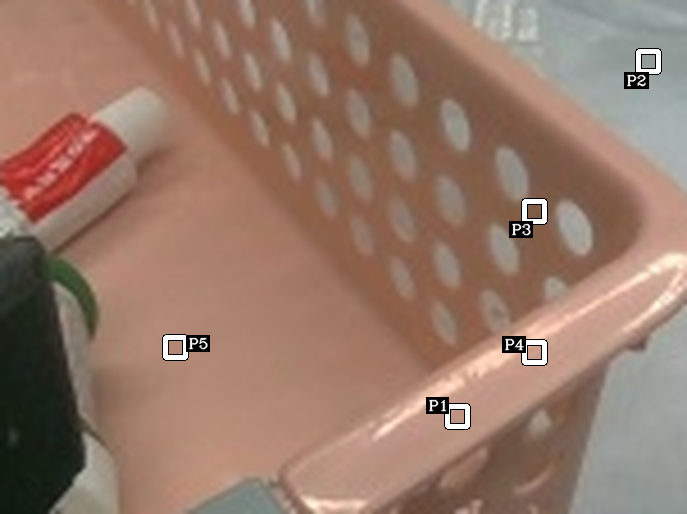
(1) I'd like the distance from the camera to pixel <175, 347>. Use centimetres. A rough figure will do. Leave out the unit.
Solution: 22
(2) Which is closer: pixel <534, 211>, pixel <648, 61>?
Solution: pixel <534, 211>
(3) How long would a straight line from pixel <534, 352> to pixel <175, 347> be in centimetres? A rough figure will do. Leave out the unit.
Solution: 13
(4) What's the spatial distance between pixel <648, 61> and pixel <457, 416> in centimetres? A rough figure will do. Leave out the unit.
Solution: 21
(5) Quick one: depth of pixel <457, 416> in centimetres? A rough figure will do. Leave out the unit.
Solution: 11
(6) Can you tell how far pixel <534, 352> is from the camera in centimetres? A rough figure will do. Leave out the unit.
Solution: 11
